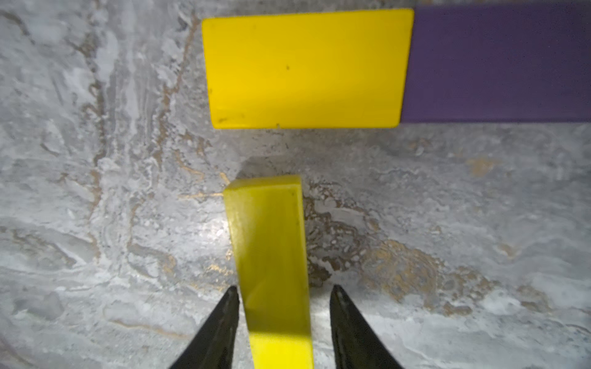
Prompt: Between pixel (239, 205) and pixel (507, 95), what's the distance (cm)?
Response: About 8.9 cm apart.

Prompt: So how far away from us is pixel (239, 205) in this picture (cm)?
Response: Approximately 7.5 cm.

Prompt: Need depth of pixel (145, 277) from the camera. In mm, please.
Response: The depth is 108 mm.

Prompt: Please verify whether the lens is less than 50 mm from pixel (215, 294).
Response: no

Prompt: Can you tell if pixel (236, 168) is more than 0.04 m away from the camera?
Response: yes

